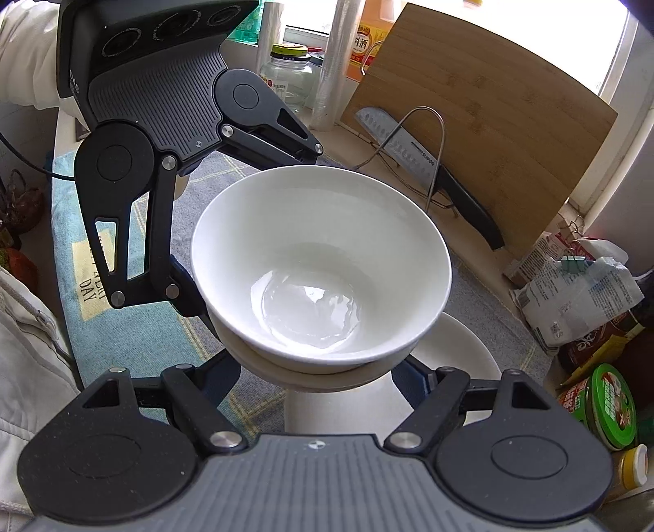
point (x=58, y=253) z distance from camera (cm) = 25.6
camera-to-point (x=548, y=383) distance (cm) = 27.0
point (x=365, y=32) vs point (x=242, y=84) depth delta (cm) = 26.7
camera depth of point (x=317, y=46) (cm) = 62.1
point (x=229, y=223) distance from lens (cm) = 12.9
